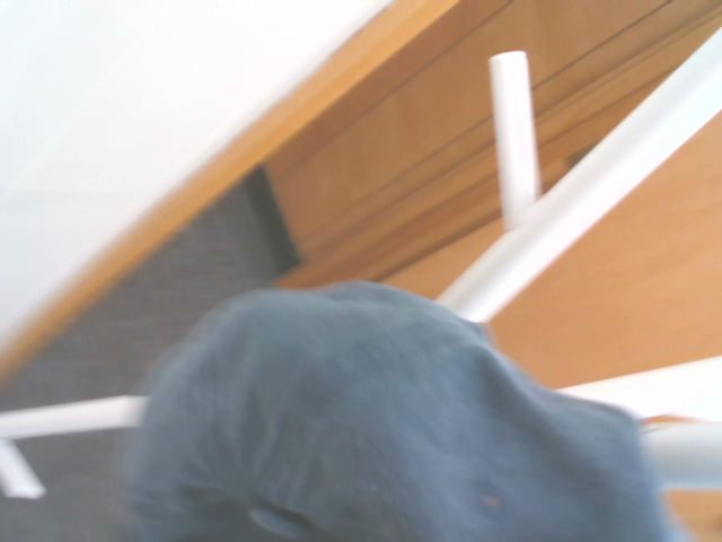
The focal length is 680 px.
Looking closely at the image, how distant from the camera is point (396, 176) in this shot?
189.0 cm

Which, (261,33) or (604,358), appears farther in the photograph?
(604,358)

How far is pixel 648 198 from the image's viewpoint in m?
1.271

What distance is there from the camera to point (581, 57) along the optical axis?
1.491 m

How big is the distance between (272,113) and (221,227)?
146.7 cm

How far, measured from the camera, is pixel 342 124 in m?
2.017

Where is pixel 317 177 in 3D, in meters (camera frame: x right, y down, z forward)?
(-0.139, -0.268, 2.111)

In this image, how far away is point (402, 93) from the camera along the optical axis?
185.5 cm

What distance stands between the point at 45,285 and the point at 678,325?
1.063 m

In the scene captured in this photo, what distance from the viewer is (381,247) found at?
1.919m

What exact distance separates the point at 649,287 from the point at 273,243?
4.205ft

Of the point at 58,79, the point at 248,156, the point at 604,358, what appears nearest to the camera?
the point at 58,79

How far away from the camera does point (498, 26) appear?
5.328ft

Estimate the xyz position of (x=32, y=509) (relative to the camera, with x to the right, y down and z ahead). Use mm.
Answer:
(-675, 501, 1410)

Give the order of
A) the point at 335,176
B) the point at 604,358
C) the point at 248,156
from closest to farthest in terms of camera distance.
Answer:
the point at 248,156
the point at 604,358
the point at 335,176

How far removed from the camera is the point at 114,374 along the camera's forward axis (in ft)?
5.458

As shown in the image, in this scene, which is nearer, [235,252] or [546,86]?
[546,86]

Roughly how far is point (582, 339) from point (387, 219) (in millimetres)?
707

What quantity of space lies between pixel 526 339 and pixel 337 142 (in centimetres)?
88.8

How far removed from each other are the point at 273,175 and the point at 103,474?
107.5 cm

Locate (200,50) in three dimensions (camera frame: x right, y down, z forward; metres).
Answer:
(-0.135, -0.178, 0.572)

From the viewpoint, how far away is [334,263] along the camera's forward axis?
2064 millimetres
